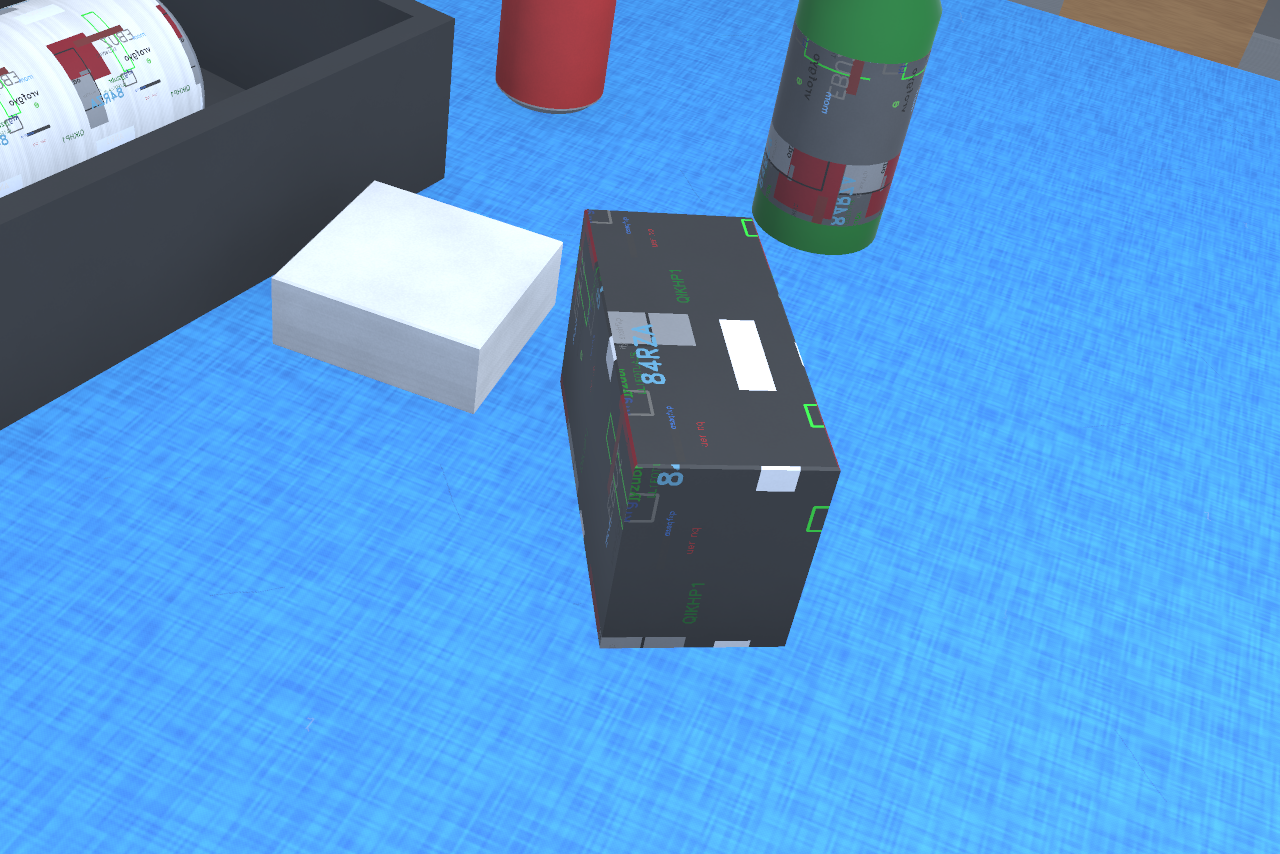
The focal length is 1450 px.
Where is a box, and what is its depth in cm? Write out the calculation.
Location: (417, 295)
Edge pixels: (299, 251), (532, 333)
Apparent size = √((532 - 299)² + (333 - 251)²) = 247 px
Physical size ≈ 9.0 cm
Depth = focal length × physical size / apparent size = 1450 × 9.0 / 247 = 52.8 cm
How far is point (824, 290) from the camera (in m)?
0.611
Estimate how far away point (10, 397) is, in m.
0.474
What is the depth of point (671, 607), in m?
0.434
